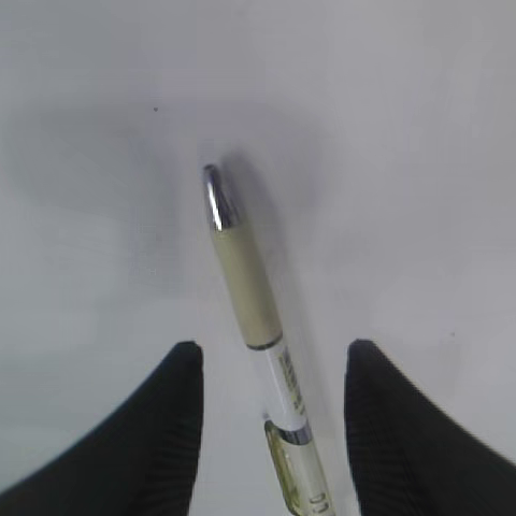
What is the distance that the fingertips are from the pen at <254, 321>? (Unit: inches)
1.3 inches.
